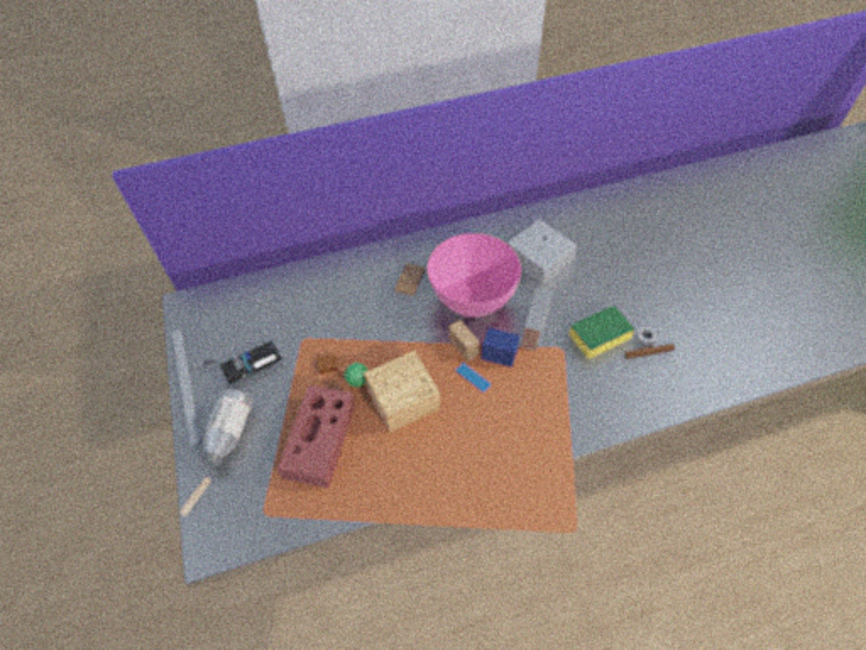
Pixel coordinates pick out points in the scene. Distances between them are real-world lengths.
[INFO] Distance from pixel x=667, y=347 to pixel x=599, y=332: 12.4 cm
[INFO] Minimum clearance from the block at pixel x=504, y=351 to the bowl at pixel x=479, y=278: 3.2 cm
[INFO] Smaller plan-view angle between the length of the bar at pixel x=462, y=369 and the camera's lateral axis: 43°
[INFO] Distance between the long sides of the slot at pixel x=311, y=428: 2.7 cm
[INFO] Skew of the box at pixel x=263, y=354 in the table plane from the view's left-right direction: 31°
